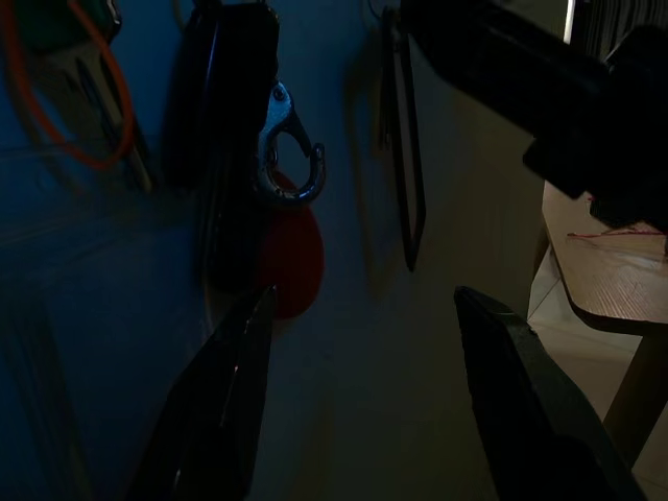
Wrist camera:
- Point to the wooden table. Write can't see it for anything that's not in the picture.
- (611, 267)
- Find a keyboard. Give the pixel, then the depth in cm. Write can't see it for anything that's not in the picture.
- can't see it
